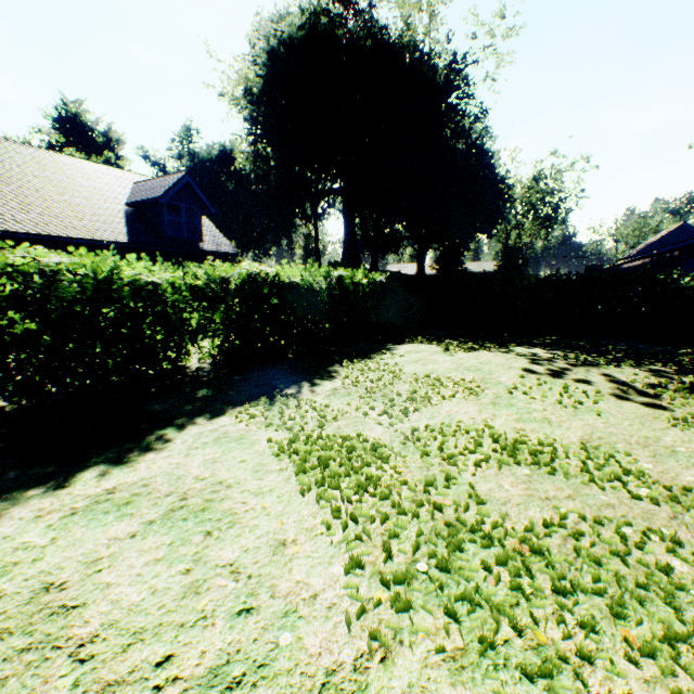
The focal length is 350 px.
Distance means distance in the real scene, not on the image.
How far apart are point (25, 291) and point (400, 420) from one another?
5313 mm

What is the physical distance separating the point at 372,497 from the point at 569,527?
1688 mm

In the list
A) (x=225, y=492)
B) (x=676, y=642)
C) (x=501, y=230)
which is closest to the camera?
(x=676, y=642)

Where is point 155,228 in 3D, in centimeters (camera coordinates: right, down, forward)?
(-904, -561, 1639)

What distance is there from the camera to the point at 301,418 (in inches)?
207

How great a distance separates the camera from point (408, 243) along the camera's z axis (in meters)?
64.9

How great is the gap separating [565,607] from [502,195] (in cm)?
5796

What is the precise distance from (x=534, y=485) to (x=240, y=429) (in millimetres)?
3566

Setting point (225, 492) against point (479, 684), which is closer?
point (479, 684)

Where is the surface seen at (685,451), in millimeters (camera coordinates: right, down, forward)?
(4383, 1353, 4488)

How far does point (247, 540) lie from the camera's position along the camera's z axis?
266cm

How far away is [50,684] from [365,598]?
174 centimetres

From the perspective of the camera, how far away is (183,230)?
17.0 m

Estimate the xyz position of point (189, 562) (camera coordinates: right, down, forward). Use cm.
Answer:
(-113, 155, 250)

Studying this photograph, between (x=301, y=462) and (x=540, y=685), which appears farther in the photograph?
(x=301, y=462)

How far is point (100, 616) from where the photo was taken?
2.15 meters

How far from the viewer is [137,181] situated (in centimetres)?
1878

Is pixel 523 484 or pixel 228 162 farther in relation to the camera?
pixel 228 162

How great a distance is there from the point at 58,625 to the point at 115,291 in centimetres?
420

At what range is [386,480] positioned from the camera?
3523 millimetres

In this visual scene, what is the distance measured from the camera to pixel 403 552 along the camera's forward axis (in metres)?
2.51

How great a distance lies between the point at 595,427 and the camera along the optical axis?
5.15 meters

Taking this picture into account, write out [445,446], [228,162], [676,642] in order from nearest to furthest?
[676,642] → [445,446] → [228,162]
